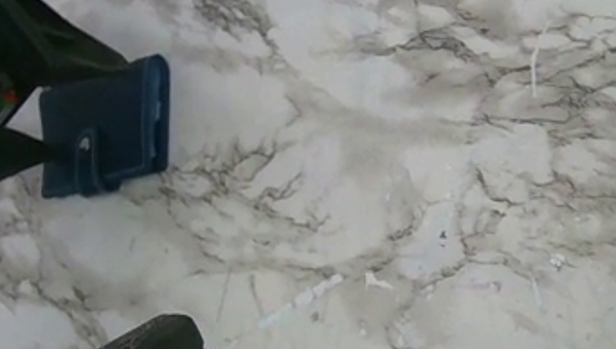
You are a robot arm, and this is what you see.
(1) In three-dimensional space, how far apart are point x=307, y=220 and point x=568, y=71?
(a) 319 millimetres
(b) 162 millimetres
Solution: b
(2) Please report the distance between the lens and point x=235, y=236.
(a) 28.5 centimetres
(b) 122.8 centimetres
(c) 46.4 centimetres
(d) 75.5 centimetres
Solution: c
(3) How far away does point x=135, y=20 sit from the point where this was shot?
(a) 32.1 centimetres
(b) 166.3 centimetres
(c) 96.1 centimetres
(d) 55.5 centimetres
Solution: d
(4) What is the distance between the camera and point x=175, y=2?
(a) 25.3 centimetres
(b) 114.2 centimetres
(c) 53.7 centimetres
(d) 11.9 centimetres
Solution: c
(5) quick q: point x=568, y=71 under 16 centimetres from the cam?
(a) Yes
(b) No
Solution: b
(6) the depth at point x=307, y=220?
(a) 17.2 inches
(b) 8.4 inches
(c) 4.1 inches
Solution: a
